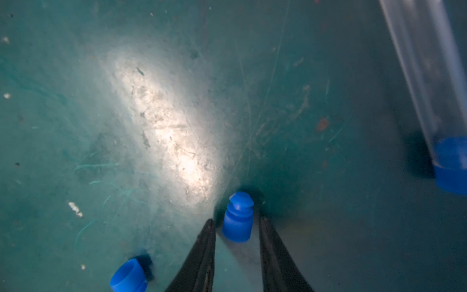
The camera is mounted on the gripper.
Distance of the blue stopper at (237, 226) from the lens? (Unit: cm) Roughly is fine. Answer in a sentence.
It's 8 cm away.
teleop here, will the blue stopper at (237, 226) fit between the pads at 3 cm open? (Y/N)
Y.
